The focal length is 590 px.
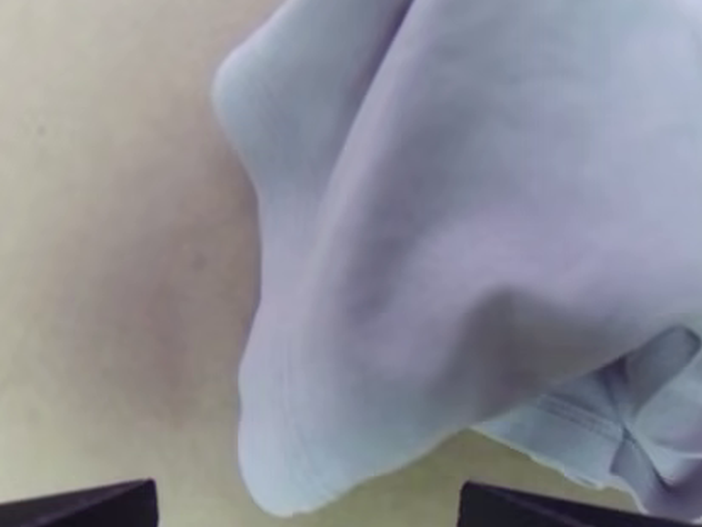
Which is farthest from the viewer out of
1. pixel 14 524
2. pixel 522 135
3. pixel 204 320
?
pixel 204 320

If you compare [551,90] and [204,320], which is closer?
[551,90]

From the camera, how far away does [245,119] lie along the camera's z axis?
14.5 cm

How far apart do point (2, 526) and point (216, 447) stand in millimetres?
86

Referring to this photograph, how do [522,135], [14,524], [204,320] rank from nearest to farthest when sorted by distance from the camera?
[14,524] → [522,135] → [204,320]

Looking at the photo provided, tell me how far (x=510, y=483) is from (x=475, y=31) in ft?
0.387

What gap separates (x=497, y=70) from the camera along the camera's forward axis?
0.130m

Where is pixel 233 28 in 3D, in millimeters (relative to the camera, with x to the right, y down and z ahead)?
(-40, -86, 197)

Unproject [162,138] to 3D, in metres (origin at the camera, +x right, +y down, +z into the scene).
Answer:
(-0.057, -0.040, 0.173)

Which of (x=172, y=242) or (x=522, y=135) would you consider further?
(x=172, y=242)

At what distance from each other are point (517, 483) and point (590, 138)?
0.307ft

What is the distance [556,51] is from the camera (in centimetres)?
13.3

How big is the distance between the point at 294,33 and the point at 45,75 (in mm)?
96

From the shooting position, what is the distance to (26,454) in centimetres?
12.9

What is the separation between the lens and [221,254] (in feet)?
0.531

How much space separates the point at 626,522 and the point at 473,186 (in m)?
0.078

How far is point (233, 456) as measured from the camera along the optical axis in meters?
0.141

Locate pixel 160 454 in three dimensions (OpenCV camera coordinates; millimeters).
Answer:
(-48, 48, 137)

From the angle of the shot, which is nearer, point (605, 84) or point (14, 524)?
point (14, 524)

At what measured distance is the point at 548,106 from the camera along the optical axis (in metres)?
0.131

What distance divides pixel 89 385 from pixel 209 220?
2.26 inches

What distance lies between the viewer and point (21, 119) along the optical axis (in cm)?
16.6

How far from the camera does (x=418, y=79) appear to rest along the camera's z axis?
0.126 m
